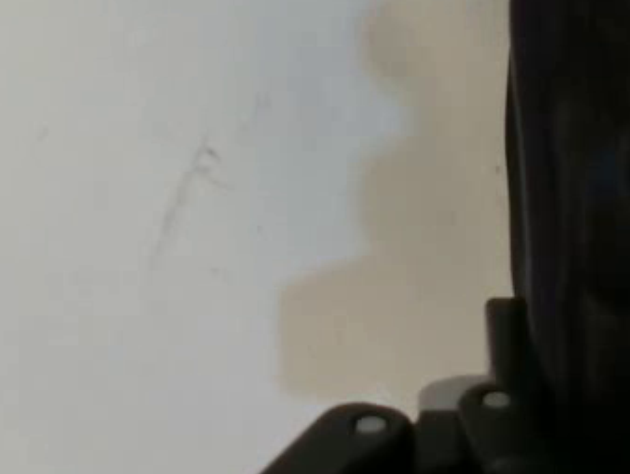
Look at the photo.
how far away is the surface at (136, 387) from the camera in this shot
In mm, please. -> 322 millimetres
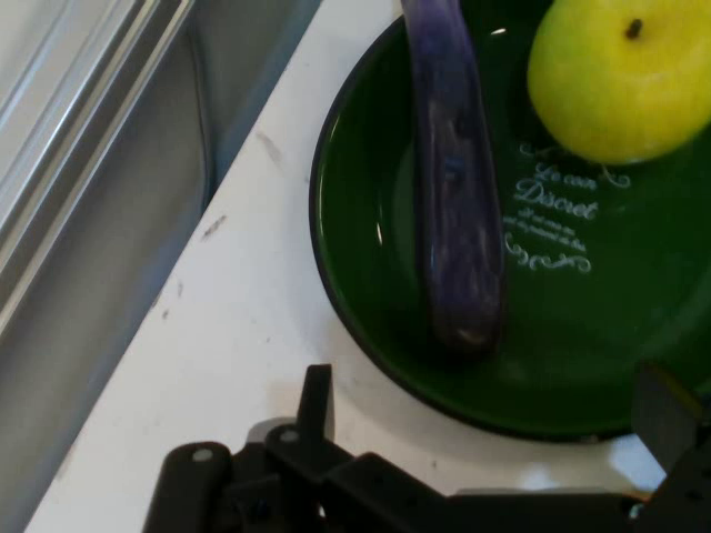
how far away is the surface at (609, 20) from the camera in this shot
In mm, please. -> 266 millimetres
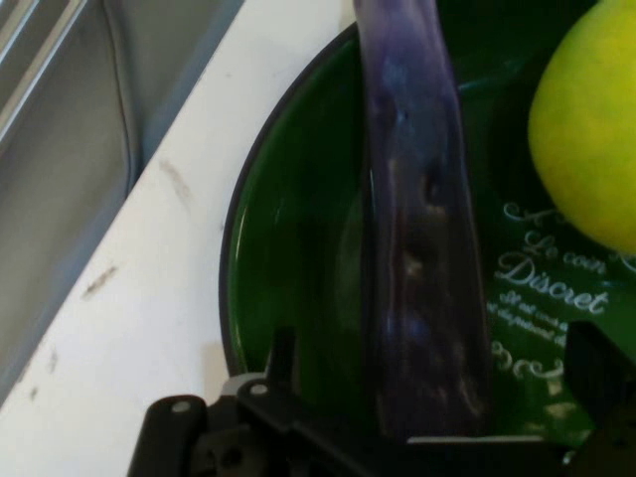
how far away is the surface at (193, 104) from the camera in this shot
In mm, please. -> 268 millimetres
